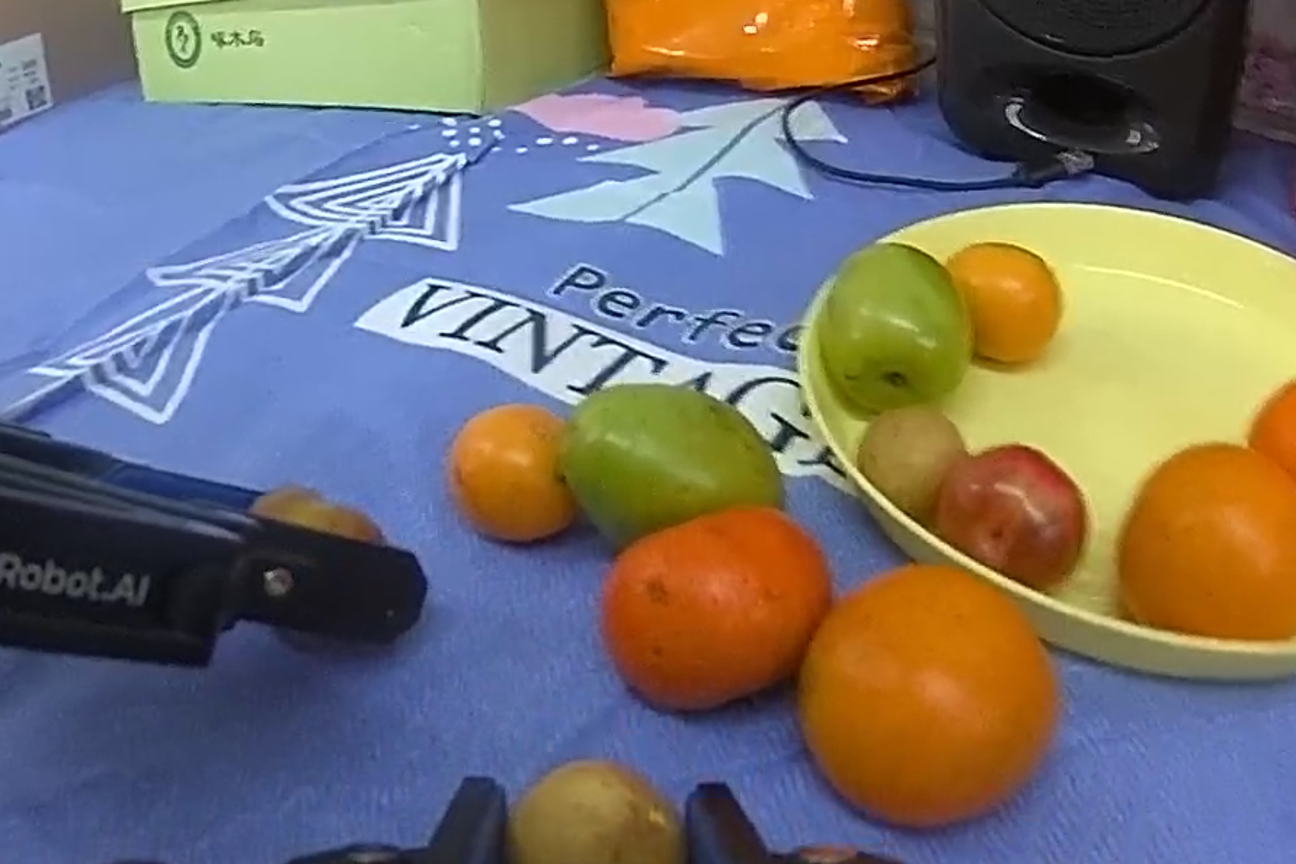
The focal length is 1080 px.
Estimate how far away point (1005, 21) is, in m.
0.357
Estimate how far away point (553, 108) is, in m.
0.467
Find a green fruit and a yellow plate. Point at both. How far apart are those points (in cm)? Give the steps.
Green fruit: at (646, 456), depth ≈ 20.8 cm
Yellow plate: at (1187, 323), depth ≈ 28.6 cm
Difference in the image plane ≈ 17.7 cm
Depth difference = 28.6 - 20.8 = 7.8 cm
Distance = sqrt(difference in the image plane^2 + depth difference^2) = sqrt(17.7^2 + 7.8^2) = 19.3 cm
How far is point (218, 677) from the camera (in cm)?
21.3
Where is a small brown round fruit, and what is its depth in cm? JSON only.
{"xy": [589, 835], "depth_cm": 13.0}
